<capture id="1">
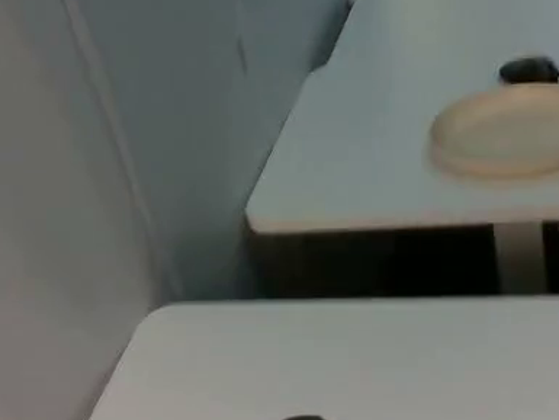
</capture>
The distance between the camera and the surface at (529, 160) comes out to 1043 millimetres.
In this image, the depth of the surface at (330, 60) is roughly 1447 millimetres.
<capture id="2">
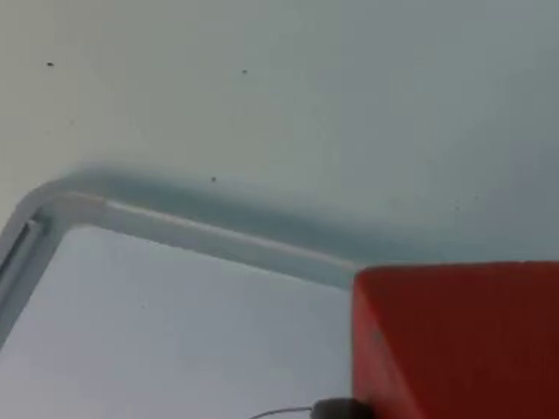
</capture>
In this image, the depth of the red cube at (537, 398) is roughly 95 millimetres.
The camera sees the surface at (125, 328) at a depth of 258 millimetres.
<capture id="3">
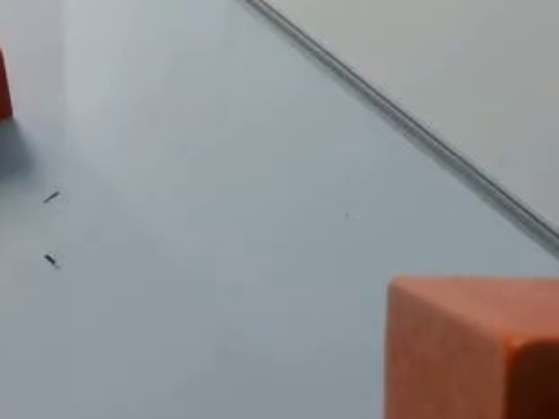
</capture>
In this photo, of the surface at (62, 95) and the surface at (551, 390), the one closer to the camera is the surface at (551, 390).
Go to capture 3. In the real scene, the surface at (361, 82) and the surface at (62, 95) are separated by 180 millimetres, point to point.
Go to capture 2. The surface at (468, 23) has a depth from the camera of 373 millimetres.
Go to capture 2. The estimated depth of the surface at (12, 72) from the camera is 339 millimetres.
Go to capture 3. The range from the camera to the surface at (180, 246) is 586 millimetres.
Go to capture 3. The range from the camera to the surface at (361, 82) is 677 millimetres.
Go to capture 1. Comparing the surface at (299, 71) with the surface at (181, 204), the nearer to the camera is the surface at (181, 204).
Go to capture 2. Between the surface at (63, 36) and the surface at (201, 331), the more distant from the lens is the surface at (63, 36).
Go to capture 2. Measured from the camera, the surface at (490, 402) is 94 millimetres away.
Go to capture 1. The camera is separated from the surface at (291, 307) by 921 millimetres.
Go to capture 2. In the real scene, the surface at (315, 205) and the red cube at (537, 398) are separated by 208 millimetres, point to point.
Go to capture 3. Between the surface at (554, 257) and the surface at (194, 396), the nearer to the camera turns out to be the surface at (194, 396).
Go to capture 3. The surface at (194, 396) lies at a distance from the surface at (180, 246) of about 89 millimetres.
